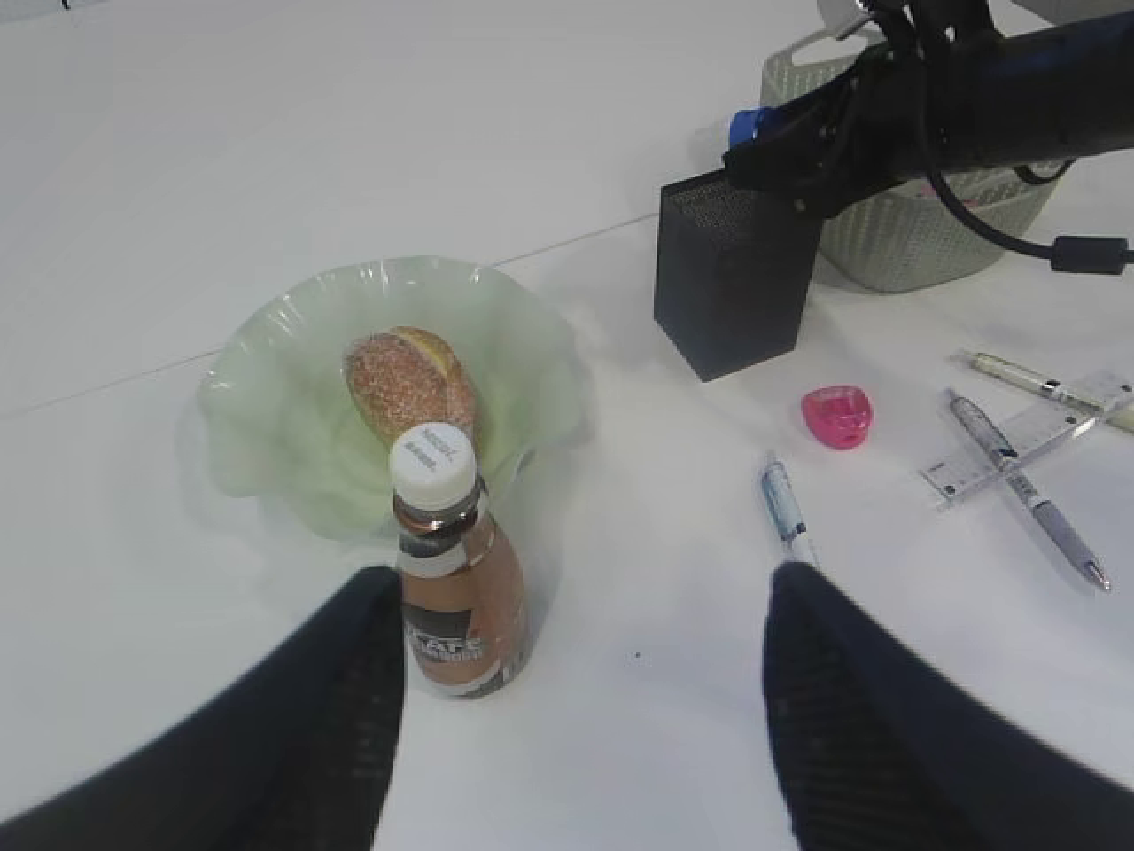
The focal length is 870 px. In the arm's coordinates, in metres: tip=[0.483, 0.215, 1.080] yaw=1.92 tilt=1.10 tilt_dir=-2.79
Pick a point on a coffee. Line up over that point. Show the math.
Coffee: pixel (456, 564)
Spot straight below the gripper: below the picture
Gap right in the picture ~ -0.049 m
Gap up in the picture ~ 0.129 m
Picture right, in the arm's axes = (cos(yaw), sin(yaw)) = (cos(1.92), sin(1.92)) = (-0.342, 0.940)
Picture up, in the arm's axes = (-sin(yaw), cos(yaw)) = (-0.940, -0.342)
Move = gap right * picture right + gap up * picture up = -0.049 * (-0.342, 0.940) + 0.129 * (-0.940, -0.342) = (-0.105, -0.090) m
Goal = tip + move = (0.483, 0.215) + (-0.105, -0.090) = (0.378, 0.125) m
Length of the move = sqrt((-0.105)**2 + (-0.090)**2) = 0.138 m
Already lined up (within 0.02 m)? 0.138 >= 0.02, so no
